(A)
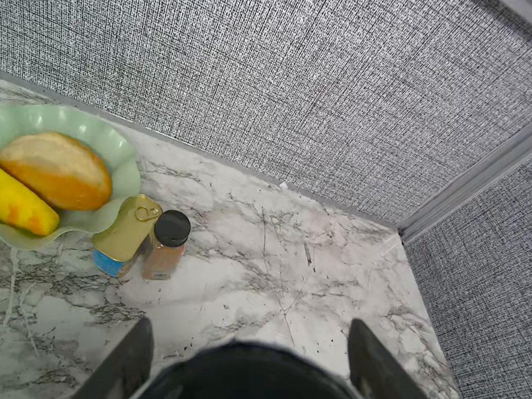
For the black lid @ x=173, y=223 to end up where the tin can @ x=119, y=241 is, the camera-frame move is 7 cm left, 2 cm down and 2 cm forward.
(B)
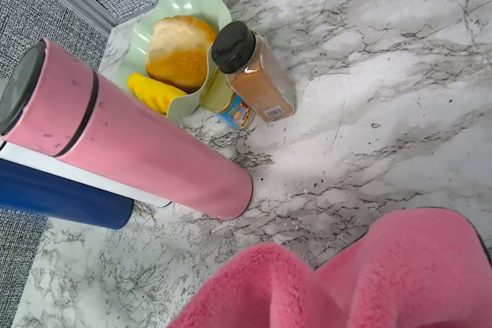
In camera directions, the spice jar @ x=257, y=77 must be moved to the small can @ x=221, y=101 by 4 cm left, 0 cm down and 6 cm forward.
